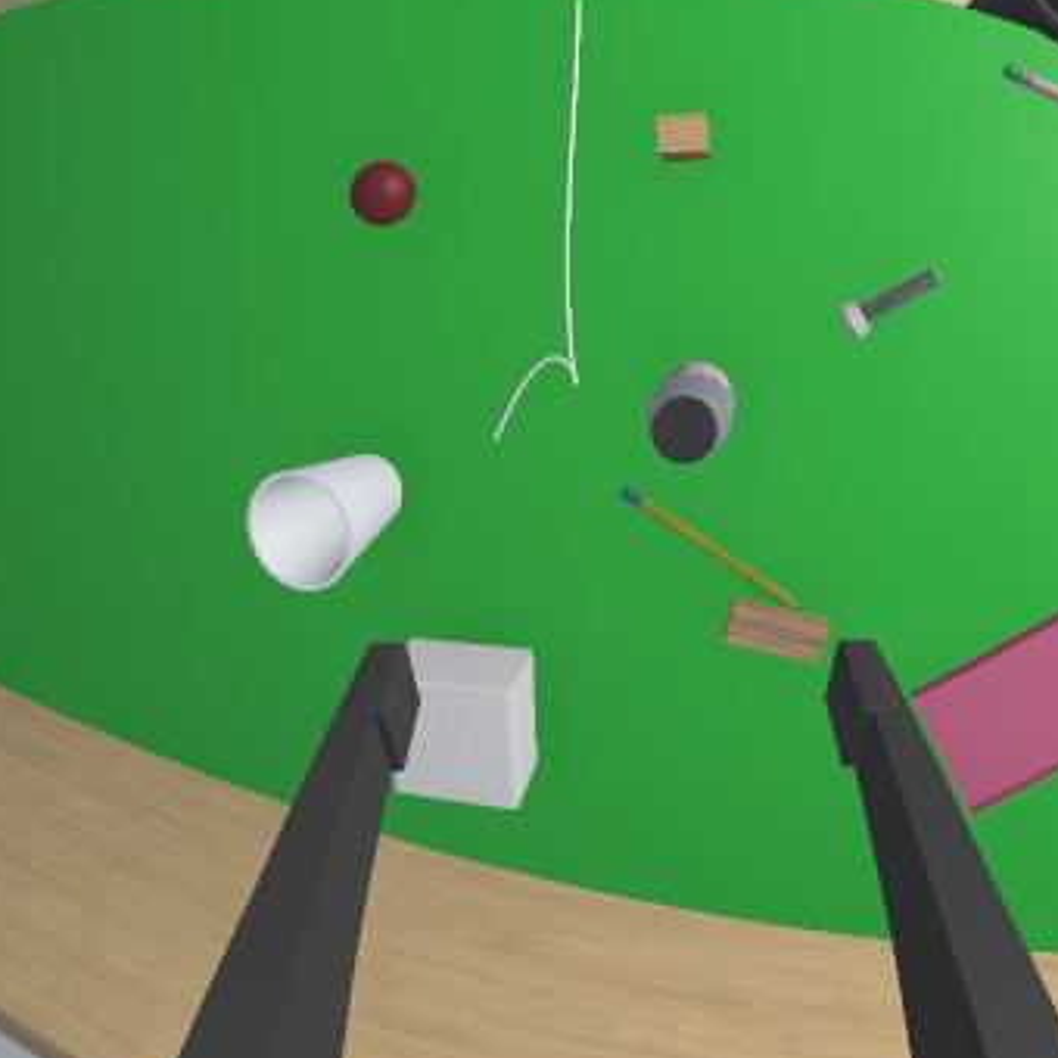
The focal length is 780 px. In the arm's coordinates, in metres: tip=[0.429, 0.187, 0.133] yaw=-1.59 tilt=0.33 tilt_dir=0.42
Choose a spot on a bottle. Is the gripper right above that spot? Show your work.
Bottle: pixel (689, 418)
Spot straight below the gripper: (691, 442)
Gap right in the picture ≈ -0.001 m
Gap up in the picture ≈ 0.012 m
Picture right, in the arm's axes = (cos(yaw), sin(yaw)) = (cos(-1.59), sin(-1.59)) = (-0.019, -1.000)
Picture up, in the arm's axes = (-sin(yaw), cos(yaw)) = (1.000, -0.019)
Move = gap right × picture right + gap up × picture up = -0.001 × (-0.019, -1.000) + 0.012 × (1.000, -0.019) = (0.012, 0.001) m
Goal = tip + move = (0.429, 0.187) + (0.012, 0.001) = (0.441, 0.188) m
Length of the move = √(0.012² + 0.001²) = 0.012 m
Lined up (within 0.02 m)? 0.012 < 0.02, so yes
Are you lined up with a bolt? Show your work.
Bolt: pixel (885, 303)
Spot straight below the gripper: (691, 442)
Gap right in the picture ≈ 0.107 m
Gap up in the picture ≈ 0.067 m
Picture right, in the arm's axes = (cos(yaw), sin(yaw)) = (cos(-1.59), sin(-1.59)) = (-0.019, -1.000)
Picture up, in the arm's axes = (-sin(yaw), cos(yaw)) = (1.000, -0.019)
Move = gap right × picture right + gap up × picture up = 0.107 × (-0.019, -1.000) + 0.067 × (1.000, -0.019) = (0.065, -0.108) m
Goal = tip + move = (0.429, 0.187) + (0.065, -0.108) = (0.494, 0.079) m
Length of the move = √(0.065² + (-0.108)²) = 0.126 m
Lined up (within 0.02 m)? 0.126 ≥ 0.02, so no
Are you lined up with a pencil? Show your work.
Pencil: pixel (707, 546)
Spot straight below the gripper: (691, 442)
Gap right in the picture ≈ 0.005 m
Gap up in the picture ≈ -0.090 m
Picture right, in the arm's axes = (cos(yaw), sin(yaw)) = (cos(-1.59), sin(-1.59)) = (-0.019, -1.000)
Picture up, in the arm's axes = (-sin(yaw), cos(yaw)) = (1.000, -0.019)
Move = gap right × picture right + gap up × picture up = 0.005 × (-0.019, -1.000) + (-0.090) × (1.000, -0.019) = (-0.090, -0.003) m
Goal = tip + move = (0.429, 0.187) + (-0.090, -0.003) = (0.339, 0.184) m
Length of the move = √((-0.090)² + (-0.003)²) = 0.090 m
Lined up (within 0.02 m)? 0.090 ≥ 0.02, so no
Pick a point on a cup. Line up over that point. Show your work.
Cup: pixel (312, 524)
Spot straight below the gripper: (691, 442)
Gap right in the picture ≈ -0.254 m
Gap up in the picture ≈ -0.075 m
Picture right, in the arm's axes = (cos(yaw), sin(yaw)) = (cos(-1.59), sin(-1.59)) = (-0.019, -1.000)
Picture up, in the arm's axes = (-sin(yaw), cos(yaw)) = (1.000, -0.019)
Move = gap right × picture right + gap up × picture up = -0.254 × (-0.019, -1.000) + (-0.075) × (1.000, -0.019) = (-0.070, 0.255) m
Goal = tip + move = (0.429, 0.187) + (-0.070, 0.255) = (0.359, 0.442) m
Length of the move = √((-0.070)² + 0.255²) = 0.264 m
Lined up to begin with (within 0.02 m)? 0.264 ≥ 0.02, so no
